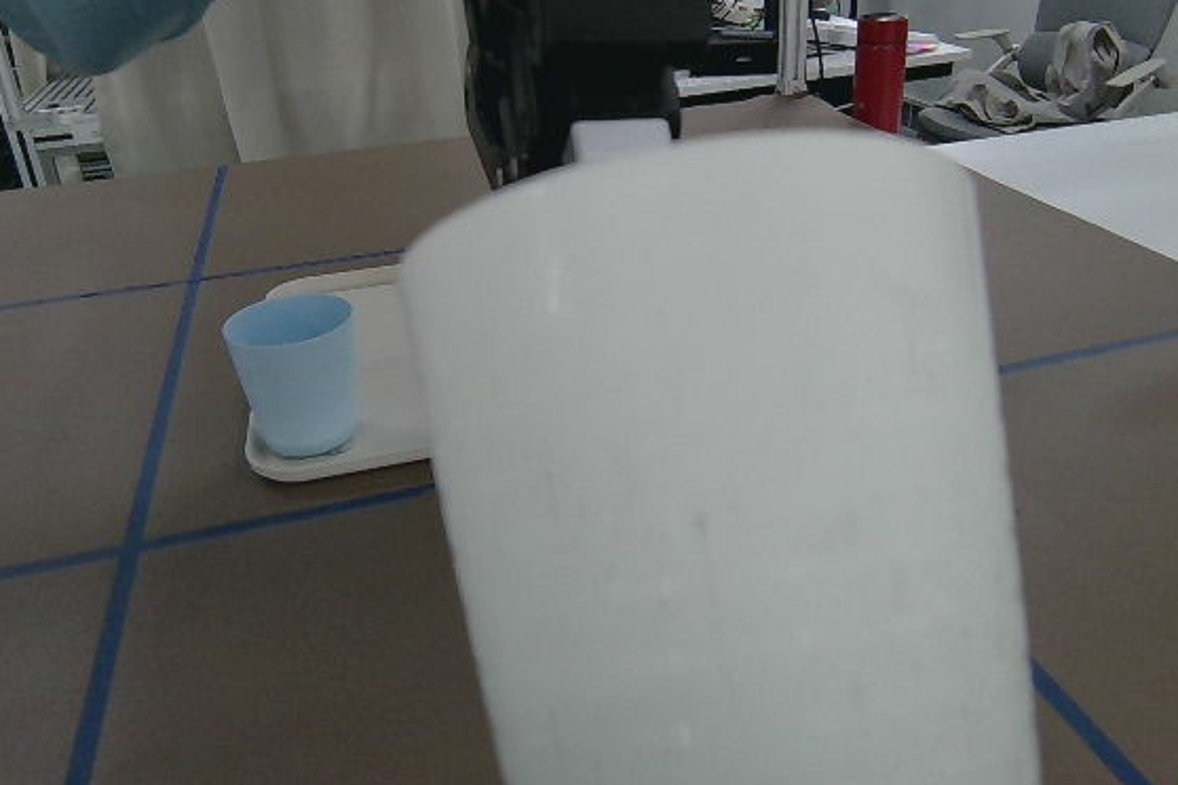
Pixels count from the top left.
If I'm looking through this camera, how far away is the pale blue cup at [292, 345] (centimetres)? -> 56.4 cm
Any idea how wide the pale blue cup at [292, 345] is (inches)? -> 2.6 in
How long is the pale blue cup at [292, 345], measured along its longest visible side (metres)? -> 0.100 m
